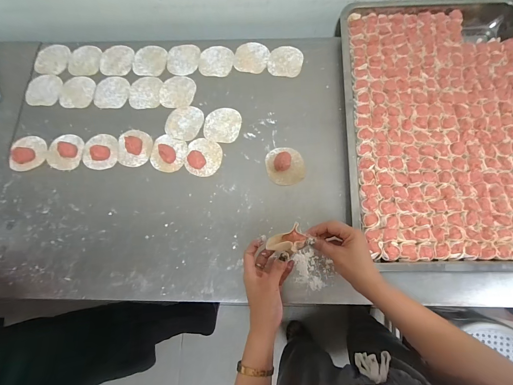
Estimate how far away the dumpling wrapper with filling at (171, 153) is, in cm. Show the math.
Edges: (173, 138), (162, 172)
Actual size ≈ 7.7 cm
Apparent size = √((173 - 162)² + (172 - 138)²) = 36 px
Focal length ≈ 270 px
Depth = focal length × actual size / apparent size = 270 × 7.7 / 36 = 57.8 cm
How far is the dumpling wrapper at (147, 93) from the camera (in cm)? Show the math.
Edges: (129, 93), (159, 93)
Actual size ≈ 7.1 cm
Apparent size = 159 - 129 = 30 px
Depth = focal length × actual size / apparent size = 270 × 7.1 / 30 = 63.9 cm
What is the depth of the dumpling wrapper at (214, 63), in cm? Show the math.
Edges: (198, 62), (233, 62)
Actual size ≈ 8.3 cm
Apparent size = 233 - 198 = 35 px
Depth = focal length × actual size / apparent size = 270 × 8.3 / 35 = 64.0 cm
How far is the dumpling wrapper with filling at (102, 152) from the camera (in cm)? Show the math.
Edges: (100, 134), (100, 170)
Actual size ≈ 7.8 cm
Apparent size = 170 - 134 = 36 px
Depth = focal length × actual size / apparent size = 270 × 7.8 / 36 = 58.5 cm
